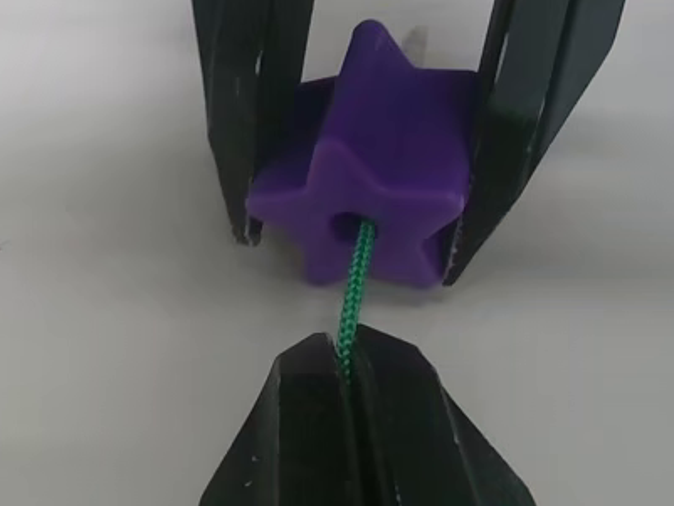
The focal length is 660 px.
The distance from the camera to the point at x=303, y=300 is 11.3 cm.
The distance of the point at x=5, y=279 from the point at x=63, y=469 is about 4.0 cm.
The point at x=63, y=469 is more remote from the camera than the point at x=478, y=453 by 2.6 cm.
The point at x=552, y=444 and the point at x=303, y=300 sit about 4.5 cm from each other.
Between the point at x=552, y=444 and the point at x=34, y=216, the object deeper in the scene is the point at x=34, y=216.
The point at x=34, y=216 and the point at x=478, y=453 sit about 9.6 cm from each other.
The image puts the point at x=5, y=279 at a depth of 11.5 cm.
